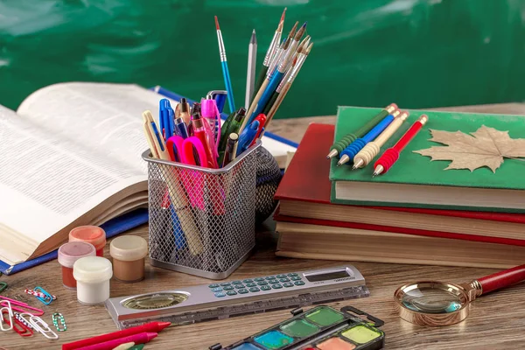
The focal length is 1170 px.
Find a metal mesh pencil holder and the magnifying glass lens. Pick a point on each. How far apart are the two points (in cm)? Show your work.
Metal mesh pencil holder: pixel (202, 214), depth ≈ 99.7 cm
Magnifying glass lens: pixel (431, 300), depth ≈ 96.6 cm
Difference across the image ≈ 20.3 cm
Depth difference = 99.7 - 96.6 = 3.1 cm
Straight-line distance = √(difference across the image² + depth difference²) = √(20.3² + 3.1²) = 20.5 cm
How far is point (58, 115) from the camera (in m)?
1.312
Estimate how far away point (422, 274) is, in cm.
102.8
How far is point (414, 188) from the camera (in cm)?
101.7
